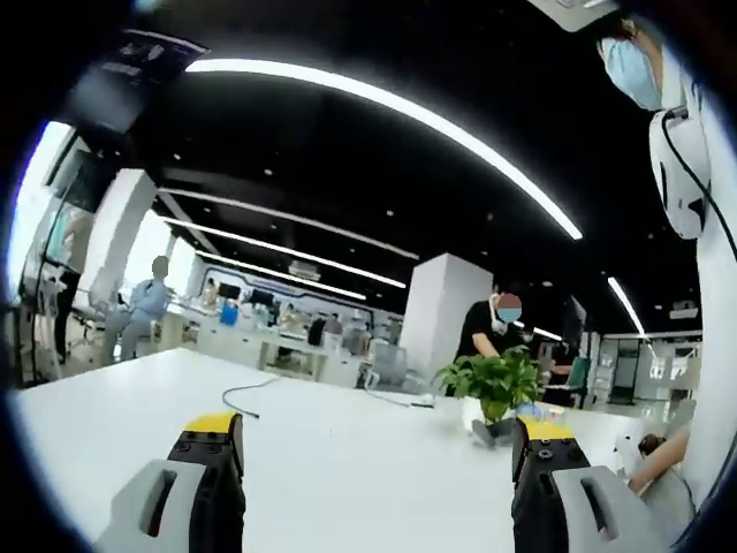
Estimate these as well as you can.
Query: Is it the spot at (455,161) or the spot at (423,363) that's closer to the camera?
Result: Closer: the spot at (455,161)
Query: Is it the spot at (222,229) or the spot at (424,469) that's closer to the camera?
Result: Closer: the spot at (424,469)
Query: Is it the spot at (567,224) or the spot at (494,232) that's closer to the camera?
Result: Closer: the spot at (567,224)
